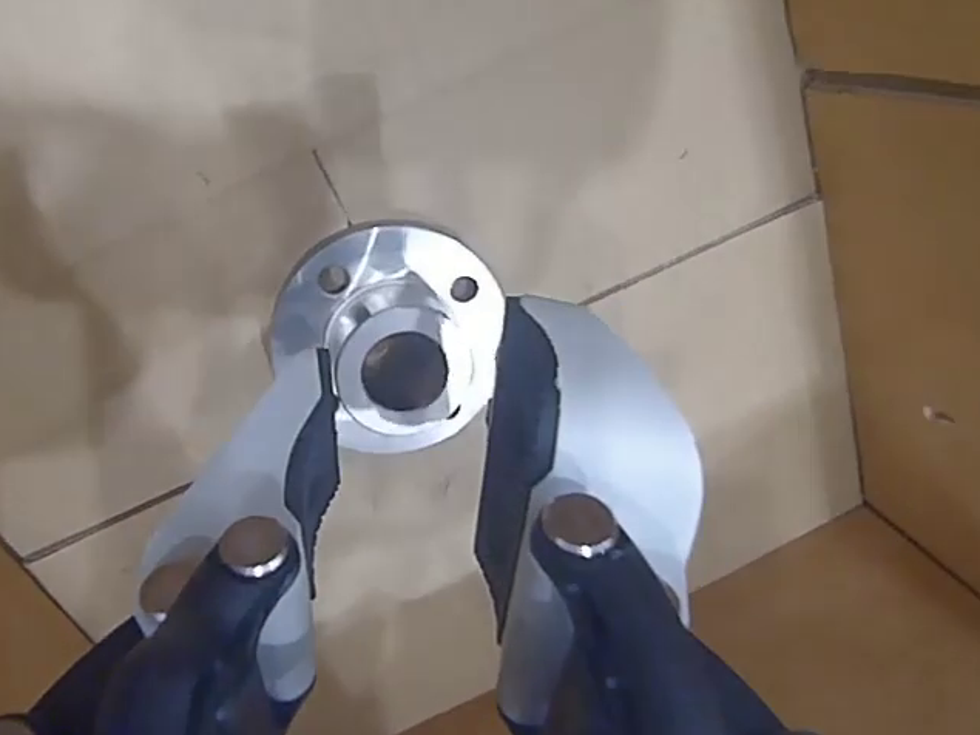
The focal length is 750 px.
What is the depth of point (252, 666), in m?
0.08
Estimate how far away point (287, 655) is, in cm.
8.4
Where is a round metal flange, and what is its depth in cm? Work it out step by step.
Position in the image: (402, 304)
Edges: (321, 243), (468, 422)
Size in the image = √((468 − 321)² + (422 − 243)²) = 232 px
Real size ≈ 3.8 cm
Depth = focal length × real size / size in the image = 750 × 3.8 / 232 = 12.3 cm
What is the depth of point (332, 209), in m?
0.16
